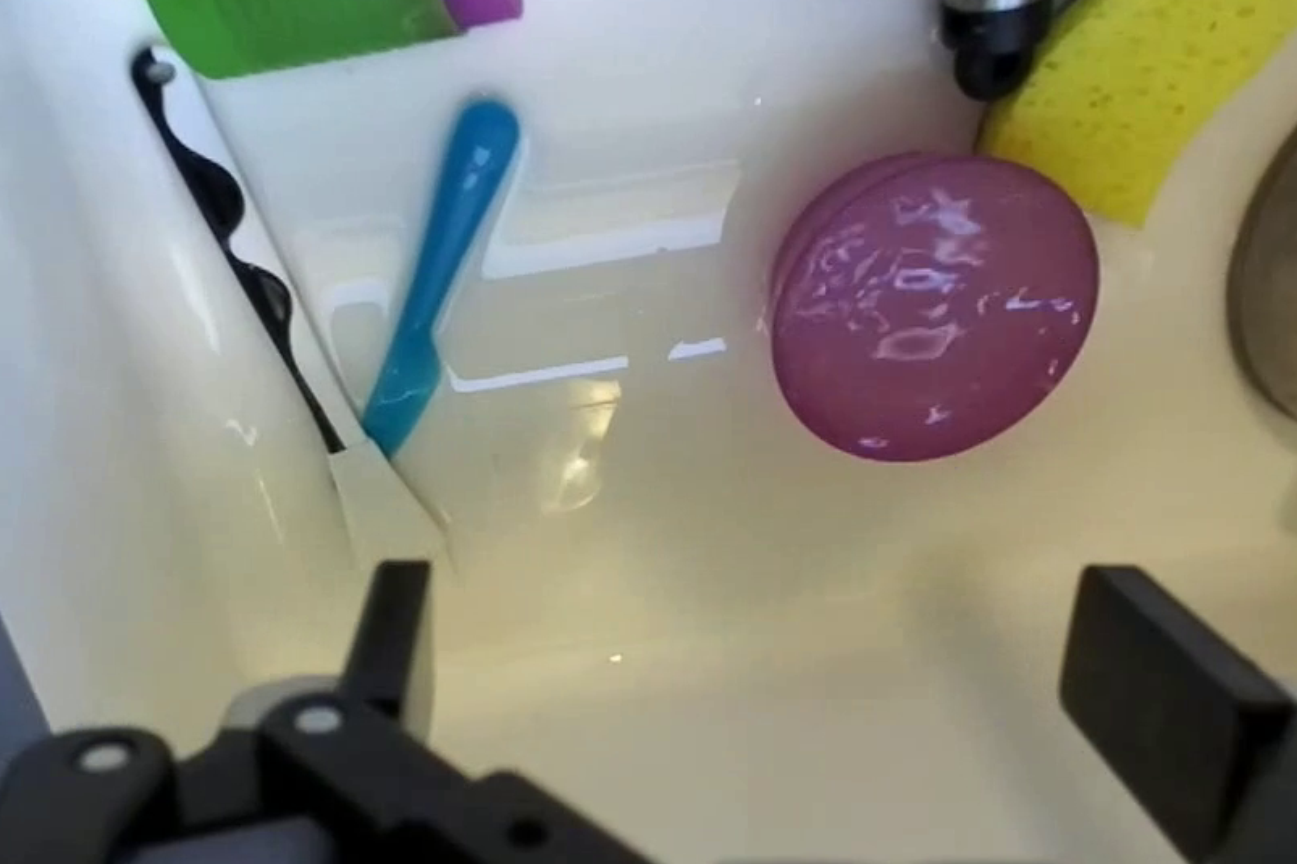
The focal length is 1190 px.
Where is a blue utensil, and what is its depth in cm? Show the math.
Pixel: (443, 268)
Edges: (379, 447), (497, 98)
Span in the image = √((497 − 379)² + (447 − 98)²) = 368 px
Actual span ≈ 14.6 cm
Distance from the camera = focal length × actual span / span in the image = 1190 × 14.6 / 368 = 47.2 cm
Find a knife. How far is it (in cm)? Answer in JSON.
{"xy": [235, 230], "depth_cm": 42.9}
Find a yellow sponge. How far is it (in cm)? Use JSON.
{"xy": [1168, 50], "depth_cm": 41.2}
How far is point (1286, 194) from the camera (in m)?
0.451
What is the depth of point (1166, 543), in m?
0.548
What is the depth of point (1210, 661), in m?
0.129
